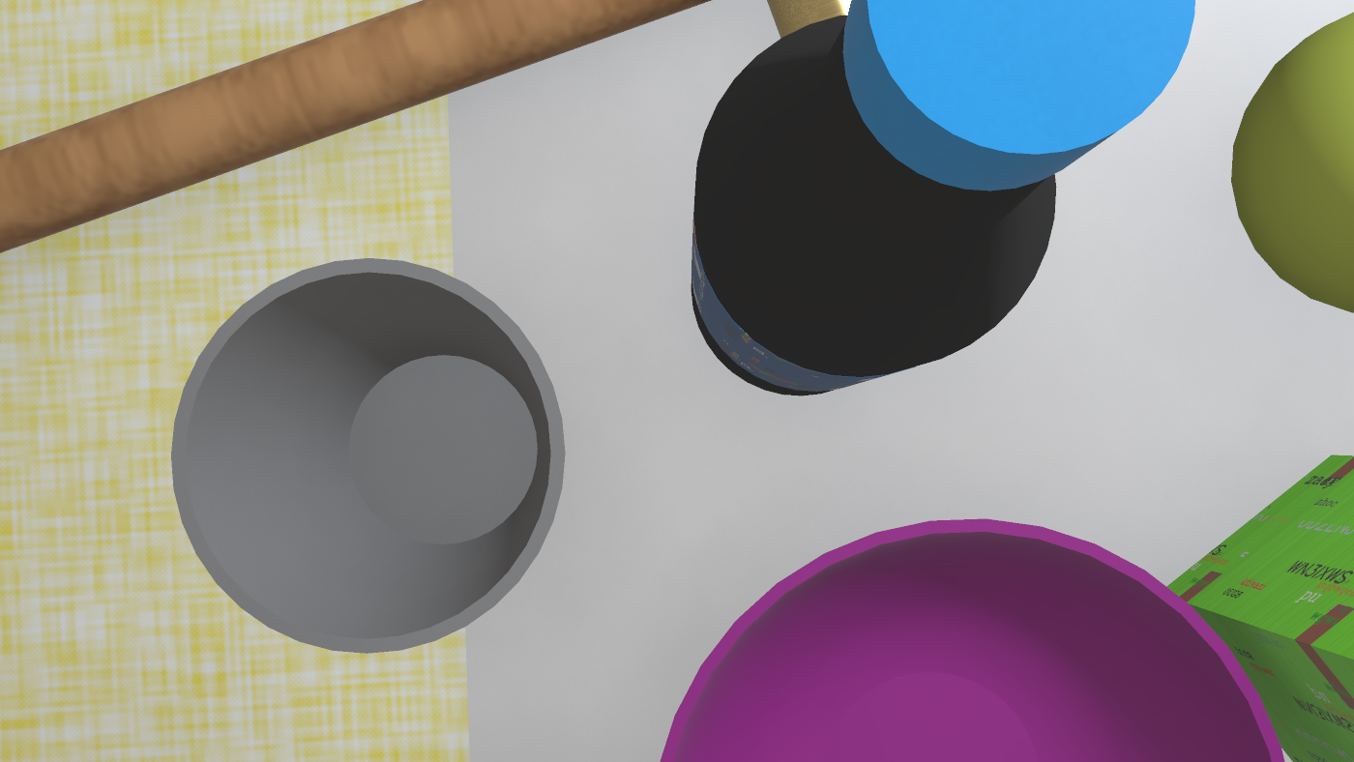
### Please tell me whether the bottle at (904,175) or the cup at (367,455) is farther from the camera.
the cup

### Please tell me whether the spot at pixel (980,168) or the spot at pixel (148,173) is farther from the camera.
the spot at pixel (148,173)

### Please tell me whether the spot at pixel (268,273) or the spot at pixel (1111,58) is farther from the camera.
the spot at pixel (268,273)

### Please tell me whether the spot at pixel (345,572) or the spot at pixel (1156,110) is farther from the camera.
the spot at pixel (1156,110)

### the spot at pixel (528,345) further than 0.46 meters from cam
no

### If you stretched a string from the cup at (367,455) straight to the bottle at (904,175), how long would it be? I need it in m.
0.235 meters

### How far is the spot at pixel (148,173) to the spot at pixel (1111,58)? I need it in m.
0.278 meters

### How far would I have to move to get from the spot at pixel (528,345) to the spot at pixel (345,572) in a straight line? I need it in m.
0.080 meters

